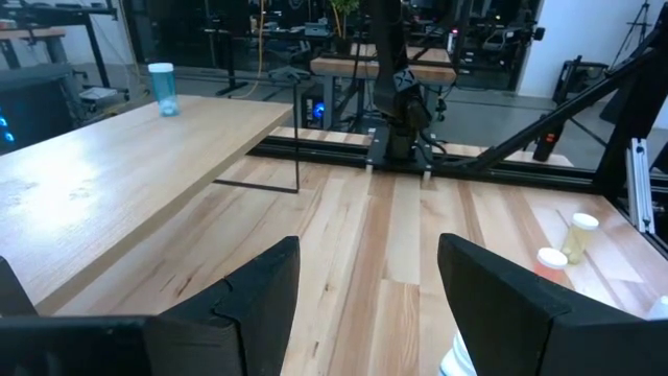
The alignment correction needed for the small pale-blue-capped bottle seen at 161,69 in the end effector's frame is 8.8 in left and 2.2 in up.
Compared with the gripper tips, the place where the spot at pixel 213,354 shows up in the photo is lower.
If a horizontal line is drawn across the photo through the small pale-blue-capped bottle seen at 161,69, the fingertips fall below it.
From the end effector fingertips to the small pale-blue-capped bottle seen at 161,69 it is 15.9 in.
